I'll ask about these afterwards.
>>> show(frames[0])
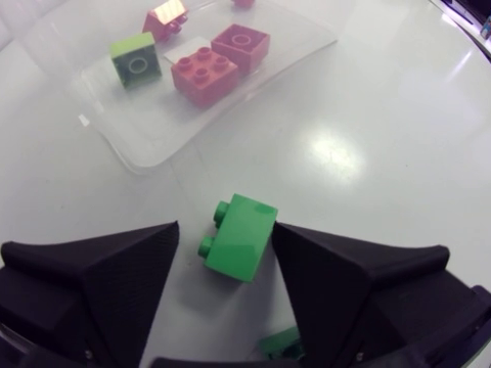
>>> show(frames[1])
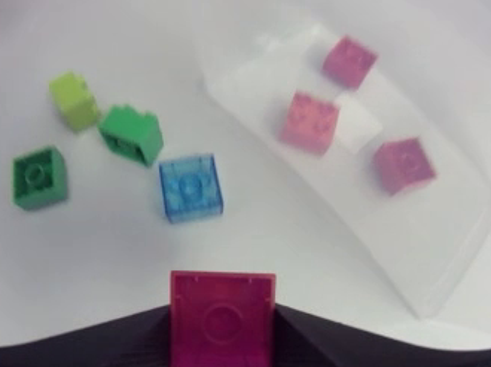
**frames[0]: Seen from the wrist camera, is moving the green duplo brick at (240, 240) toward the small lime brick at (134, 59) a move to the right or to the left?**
left

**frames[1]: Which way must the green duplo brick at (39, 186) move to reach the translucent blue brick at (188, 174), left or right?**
right

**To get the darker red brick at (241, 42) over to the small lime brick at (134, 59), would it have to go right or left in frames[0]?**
left

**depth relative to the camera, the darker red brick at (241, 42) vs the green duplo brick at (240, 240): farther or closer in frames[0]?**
farther

